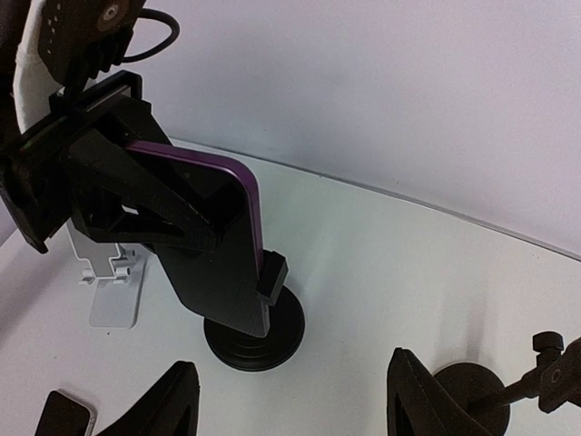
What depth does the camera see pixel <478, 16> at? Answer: about 26.3 cm
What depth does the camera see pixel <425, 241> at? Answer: about 41.0 cm
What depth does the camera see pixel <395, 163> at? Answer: about 46.3 cm
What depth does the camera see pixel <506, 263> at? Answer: about 37.5 cm
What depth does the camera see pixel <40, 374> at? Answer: about 27.5 cm
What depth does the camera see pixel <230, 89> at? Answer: about 49.2 cm
